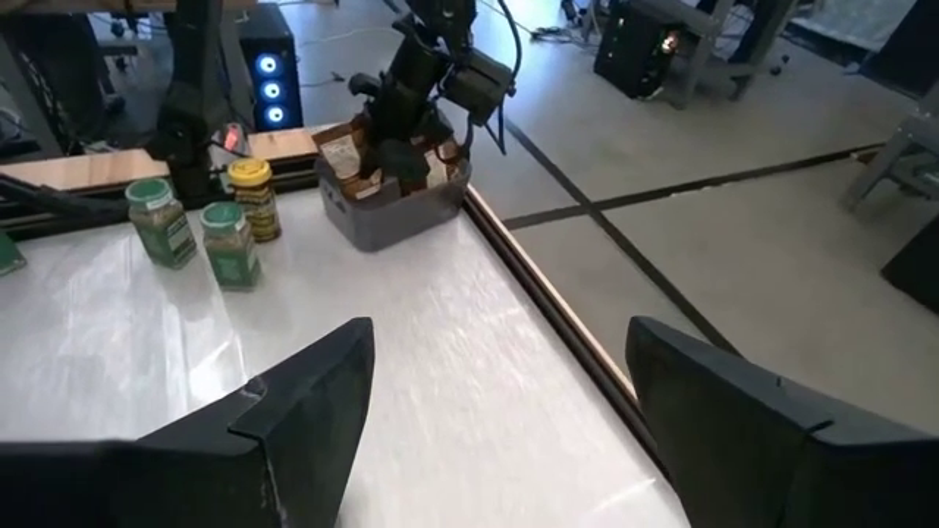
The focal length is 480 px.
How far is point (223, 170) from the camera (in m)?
0.70
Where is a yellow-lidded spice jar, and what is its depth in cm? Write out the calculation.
Location: (250, 169)
Opposite edges: (246, 158), (267, 241)
Span in the image = √((267 − 246)² + (241 − 158)²) = 86 px
Actual span ≈ 11.1 cm
Depth = focal length × actual span ÷ span in the image = 480 × 11.1 ÷ 86 = 62.0 cm
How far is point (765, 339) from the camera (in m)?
1.80
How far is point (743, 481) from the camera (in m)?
0.07
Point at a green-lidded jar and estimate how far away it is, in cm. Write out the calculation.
Location: (157, 213)
Opposite edges: (140, 180), (183, 266)
Span in the image = √((183 − 140)² + (266 − 180)²) = 96 px
Actual span ≈ 11.3 cm
Depth = focal length × actual span ÷ span in the image = 480 × 11.3 ÷ 96 = 56.5 cm
